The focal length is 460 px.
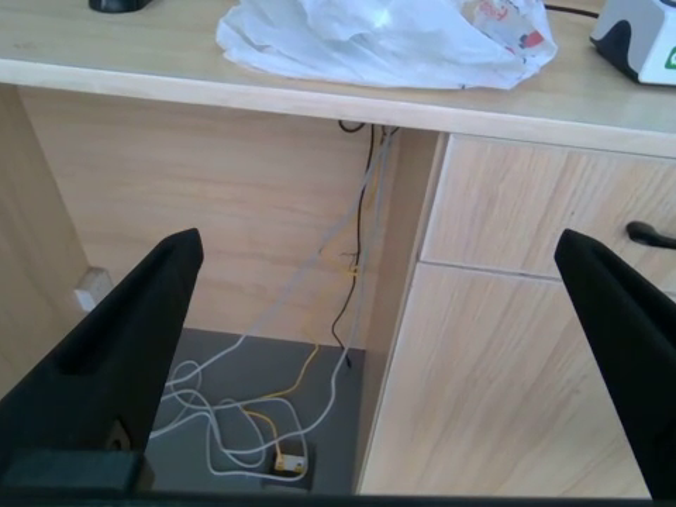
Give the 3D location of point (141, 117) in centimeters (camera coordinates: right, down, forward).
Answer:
(-37.5, -26.0, 90.5)

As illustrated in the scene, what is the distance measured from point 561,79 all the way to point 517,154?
0.093 m

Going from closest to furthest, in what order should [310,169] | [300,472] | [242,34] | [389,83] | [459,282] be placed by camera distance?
[389,83] < [242,34] < [459,282] < [310,169] < [300,472]

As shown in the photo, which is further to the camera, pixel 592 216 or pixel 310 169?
pixel 310 169

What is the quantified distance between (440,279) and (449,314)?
0.044 meters

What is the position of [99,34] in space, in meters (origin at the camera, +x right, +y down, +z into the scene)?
(-0.193, -0.178, 0.384)

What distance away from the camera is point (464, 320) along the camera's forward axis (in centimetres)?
43.2

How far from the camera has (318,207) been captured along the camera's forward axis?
3.222 ft

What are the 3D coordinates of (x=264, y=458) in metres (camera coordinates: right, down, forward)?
(-0.168, 0.473, 1.072)

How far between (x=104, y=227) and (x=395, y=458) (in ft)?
2.786

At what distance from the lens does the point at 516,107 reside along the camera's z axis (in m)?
0.324

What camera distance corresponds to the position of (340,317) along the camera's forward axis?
1.190 metres

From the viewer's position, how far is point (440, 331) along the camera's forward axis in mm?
449

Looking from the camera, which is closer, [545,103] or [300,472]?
[545,103]

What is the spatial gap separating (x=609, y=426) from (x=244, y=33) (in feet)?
1.831

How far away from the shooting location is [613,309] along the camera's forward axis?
0.341 feet

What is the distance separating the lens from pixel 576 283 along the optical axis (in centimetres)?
12.4

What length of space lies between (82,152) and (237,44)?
76.4 cm

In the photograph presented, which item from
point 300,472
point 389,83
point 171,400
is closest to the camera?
point 389,83

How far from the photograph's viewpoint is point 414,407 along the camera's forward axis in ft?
1.815

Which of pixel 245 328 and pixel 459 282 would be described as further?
pixel 245 328

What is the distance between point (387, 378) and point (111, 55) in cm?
41.0

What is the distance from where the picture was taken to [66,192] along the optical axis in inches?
41.43
